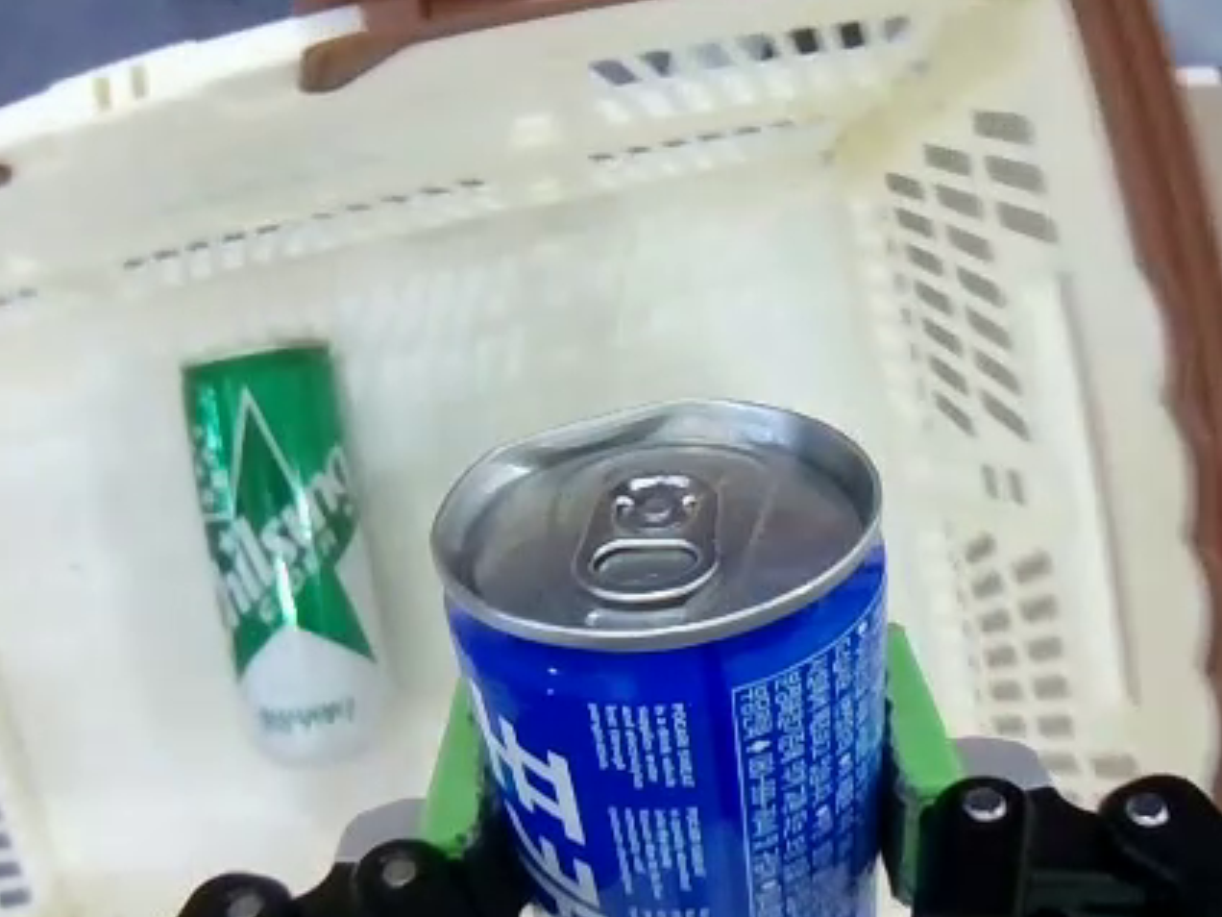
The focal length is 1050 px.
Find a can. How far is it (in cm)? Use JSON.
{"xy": [664, 575], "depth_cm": 11.0}
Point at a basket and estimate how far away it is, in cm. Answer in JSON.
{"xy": [843, 157], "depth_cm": 35.4}
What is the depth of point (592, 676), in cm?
10.3
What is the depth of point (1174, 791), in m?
0.10
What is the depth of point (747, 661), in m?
0.10
